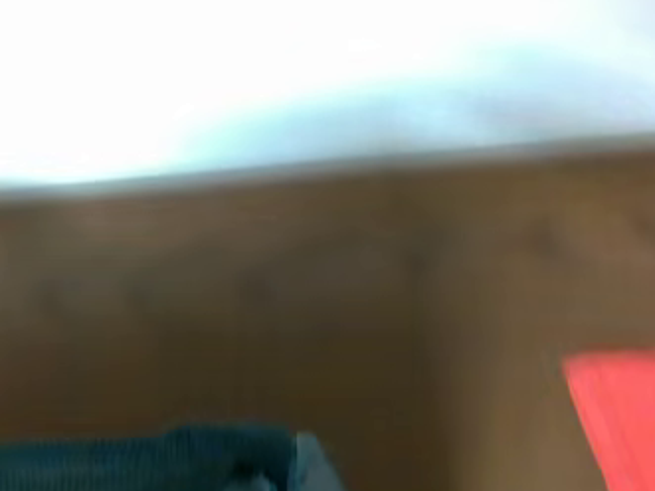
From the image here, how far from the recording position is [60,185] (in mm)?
558

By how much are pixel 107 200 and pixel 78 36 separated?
220 millimetres

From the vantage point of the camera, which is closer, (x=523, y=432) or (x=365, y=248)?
(x=523, y=432)

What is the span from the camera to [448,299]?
0.504 metres

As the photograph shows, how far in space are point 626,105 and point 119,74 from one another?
0.348m

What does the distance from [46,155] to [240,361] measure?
0.233 meters

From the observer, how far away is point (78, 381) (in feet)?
1.744

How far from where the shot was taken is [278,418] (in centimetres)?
48.9

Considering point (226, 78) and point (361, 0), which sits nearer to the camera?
point (361, 0)

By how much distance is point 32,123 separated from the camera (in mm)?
476

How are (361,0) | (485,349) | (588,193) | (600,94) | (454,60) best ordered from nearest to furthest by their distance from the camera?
(361,0) < (454,60) < (600,94) < (485,349) < (588,193)

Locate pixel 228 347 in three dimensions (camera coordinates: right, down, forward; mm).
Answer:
(-82, 83, 520)

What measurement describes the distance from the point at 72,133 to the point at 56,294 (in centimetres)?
16.4

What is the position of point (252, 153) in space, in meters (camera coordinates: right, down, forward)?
(-0.061, -0.074, 0.513)

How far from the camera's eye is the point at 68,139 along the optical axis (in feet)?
1.615

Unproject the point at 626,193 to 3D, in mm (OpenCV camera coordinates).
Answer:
(229, -40, 513)

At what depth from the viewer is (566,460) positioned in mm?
443

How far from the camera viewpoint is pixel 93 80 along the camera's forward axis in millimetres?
431

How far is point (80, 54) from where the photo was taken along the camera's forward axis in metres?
0.406

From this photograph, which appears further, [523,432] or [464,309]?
[464,309]

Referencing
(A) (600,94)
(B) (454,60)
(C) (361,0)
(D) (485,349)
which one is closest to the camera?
(C) (361,0)

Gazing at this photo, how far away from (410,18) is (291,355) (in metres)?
0.265

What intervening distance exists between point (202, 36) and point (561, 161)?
0.975 feet
